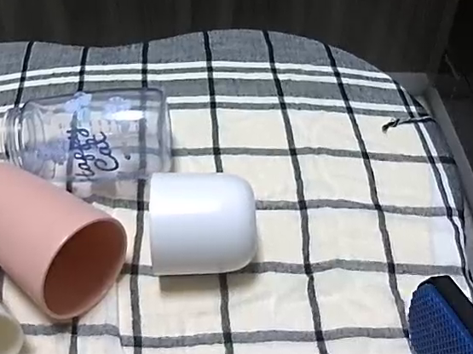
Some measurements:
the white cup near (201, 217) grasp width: 2.6 in
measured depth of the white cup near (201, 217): 12.4 in
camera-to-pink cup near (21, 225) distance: 12.1 in
